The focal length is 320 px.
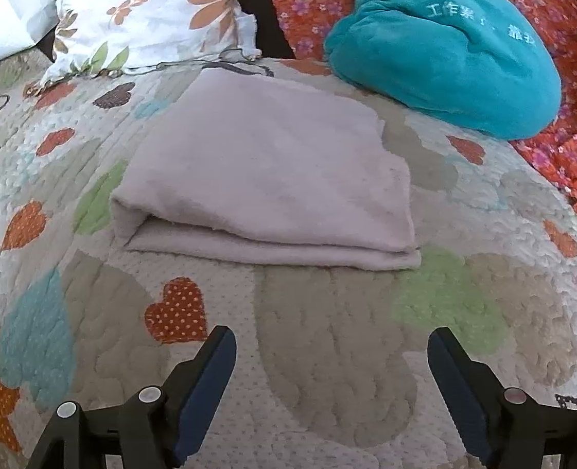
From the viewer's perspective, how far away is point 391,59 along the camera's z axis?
35.0 centimetres

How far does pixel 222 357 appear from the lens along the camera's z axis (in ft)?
0.330

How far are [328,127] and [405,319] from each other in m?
0.170

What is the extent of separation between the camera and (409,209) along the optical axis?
0.201 m

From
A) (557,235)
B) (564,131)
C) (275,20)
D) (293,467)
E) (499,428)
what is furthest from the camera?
(275,20)

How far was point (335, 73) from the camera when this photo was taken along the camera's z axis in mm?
444

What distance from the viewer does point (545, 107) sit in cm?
32.0

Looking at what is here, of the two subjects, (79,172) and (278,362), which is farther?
(79,172)

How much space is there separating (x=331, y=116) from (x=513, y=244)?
211mm

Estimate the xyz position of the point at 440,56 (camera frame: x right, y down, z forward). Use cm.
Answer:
(18.5, -23.2, 32.6)

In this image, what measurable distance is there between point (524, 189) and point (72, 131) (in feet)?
1.903

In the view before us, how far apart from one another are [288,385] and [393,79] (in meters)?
0.381

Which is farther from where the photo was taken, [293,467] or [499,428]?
[293,467]

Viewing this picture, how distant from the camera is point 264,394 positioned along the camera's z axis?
0.148 metres

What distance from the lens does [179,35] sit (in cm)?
42.2

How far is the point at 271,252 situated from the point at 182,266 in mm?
59

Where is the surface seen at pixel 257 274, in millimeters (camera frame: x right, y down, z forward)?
(-20, 25, 199)

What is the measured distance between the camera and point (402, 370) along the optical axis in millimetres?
160

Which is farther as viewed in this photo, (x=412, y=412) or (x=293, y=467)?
(x=412, y=412)

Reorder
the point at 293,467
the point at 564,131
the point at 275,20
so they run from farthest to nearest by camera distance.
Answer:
the point at 275,20 → the point at 564,131 → the point at 293,467

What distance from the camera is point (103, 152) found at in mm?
290

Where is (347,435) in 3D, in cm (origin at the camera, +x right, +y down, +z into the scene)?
(2.7, 10.2, 13.6)

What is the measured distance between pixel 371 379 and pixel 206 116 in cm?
21.3
